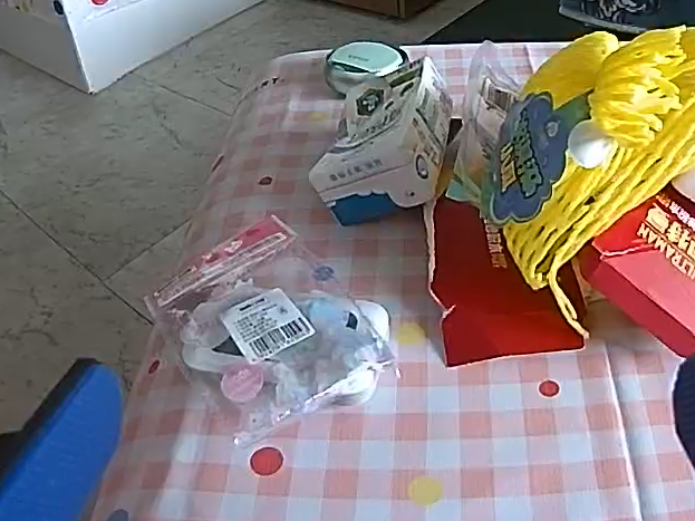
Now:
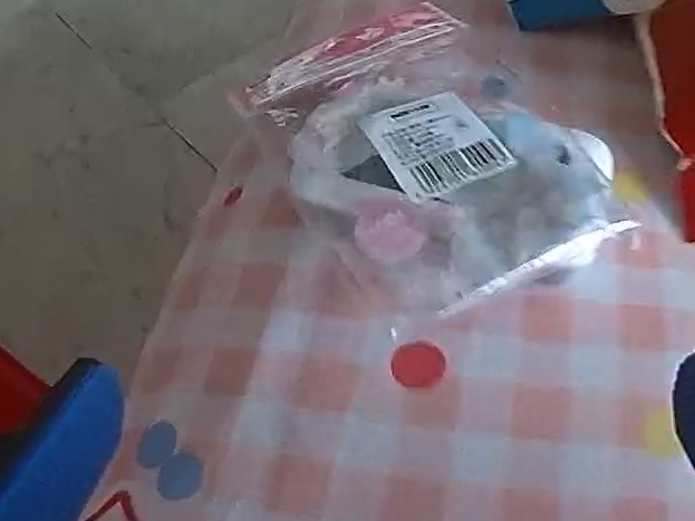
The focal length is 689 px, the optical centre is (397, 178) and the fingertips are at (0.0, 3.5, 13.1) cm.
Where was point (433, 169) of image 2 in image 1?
[264, 342]
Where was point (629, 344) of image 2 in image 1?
[400, 437]
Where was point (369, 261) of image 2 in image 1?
[230, 402]
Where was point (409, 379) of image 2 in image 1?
[261, 470]
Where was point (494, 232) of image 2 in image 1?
[304, 377]
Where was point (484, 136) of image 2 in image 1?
[296, 316]
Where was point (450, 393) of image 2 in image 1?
[285, 476]
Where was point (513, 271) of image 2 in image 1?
[313, 400]
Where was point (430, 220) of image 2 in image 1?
[264, 373]
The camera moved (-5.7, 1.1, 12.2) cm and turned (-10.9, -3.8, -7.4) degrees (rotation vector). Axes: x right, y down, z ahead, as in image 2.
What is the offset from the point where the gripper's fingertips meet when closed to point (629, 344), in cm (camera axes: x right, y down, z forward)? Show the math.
In image 1: (400, 437)
Lens distortion: too large to triangulate
Depth ≈ 18.8 cm
Right of the camera ≈ 6.8 cm
Down from the camera ≈ 4.8 cm
Offset = (right, down, depth) - fingertips = (6.8, 4.8, 18.8) - (0.0, 3.5, 13.1) = (6.8, 1.3, 5.7) cm
Between the fingers? no
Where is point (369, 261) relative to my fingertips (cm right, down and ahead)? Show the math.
In image 1: (230, 402)
Lens distortion: too large to triangulate
Depth ≈ 19.5 cm
Right of the camera = (x - centre x) × depth / focal length = (369 - 397) × 19.5 / 689 = -0.8 cm
Down from the camera = (y - centre y) × depth / focal length = (261 - 178) × 19.5 / 689 = 2.3 cm
Offset = (right, down, depth) - fingertips = (-0.8, 2.3, 19.5) - (0.0, 3.5, 13.1) = (-0.8, -1.2, 6.4) cm
Between the fingers? no
